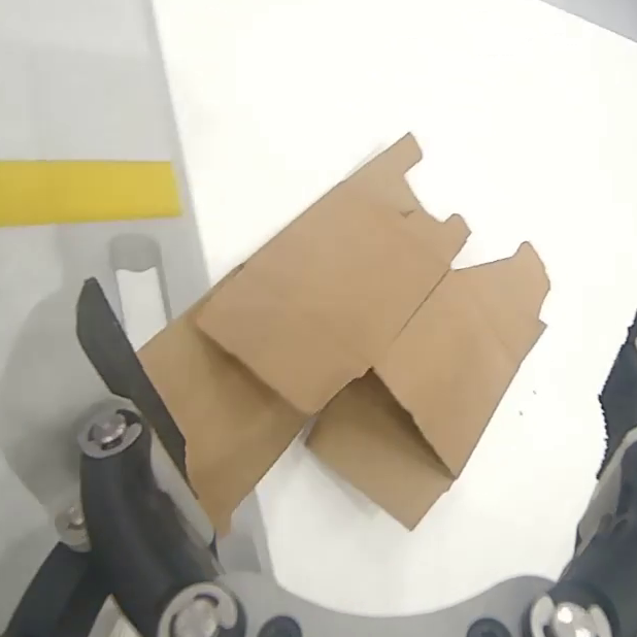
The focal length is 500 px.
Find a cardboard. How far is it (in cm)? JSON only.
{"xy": [350, 321], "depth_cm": 23.6}
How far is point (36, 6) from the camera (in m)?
0.731
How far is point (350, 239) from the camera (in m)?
0.258
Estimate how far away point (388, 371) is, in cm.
23.1
